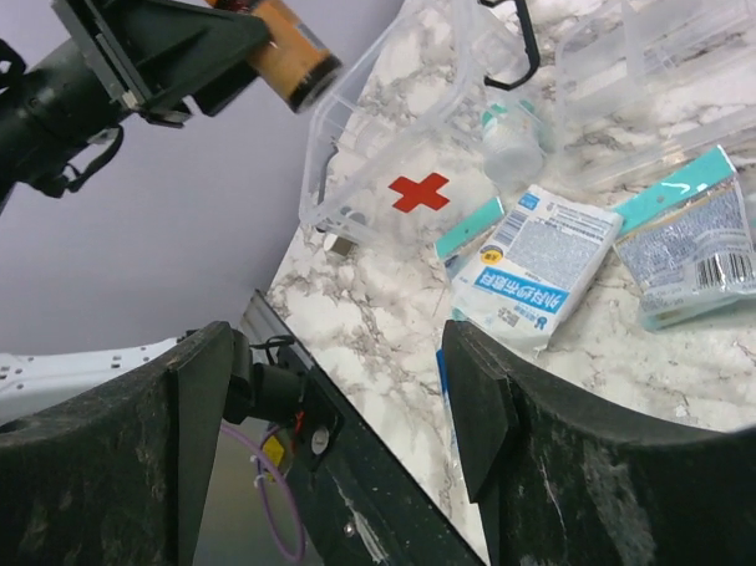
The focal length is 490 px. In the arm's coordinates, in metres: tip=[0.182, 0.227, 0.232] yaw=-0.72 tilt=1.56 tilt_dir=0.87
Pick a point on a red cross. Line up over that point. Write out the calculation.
Red cross: at (416, 193)
Going straight down, the gripper lands at: (676, 458)
Offset right in the picture ≈ -0.089 m
Offset up in the picture ≈ 0.229 m
Picture right, in the arm's axes = (cos(yaw), sin(yaw)) = (cos(-0.72), sin(-0.72)) = (0.752, -0.659)
Picture up, in the arm's axes = (-sin(yaw), cos(yaw)) = (0.659, 0.752)
Move = offset right · picture right + offset up · picture up = -0.089 · (0.752, -0.659) + 0.229 · (0.659, 0.752) = (0.084, 0.231) m
Goal = tip + move = (0.182, 0.227) + (0.084, 0.231) = (0.266, 0.458) m
Length of the move = √(0.084² + 0.231²) = 0.246 m
Lined up before the move (within 0.02 m)? 0.246 ≥ 0.02, so no
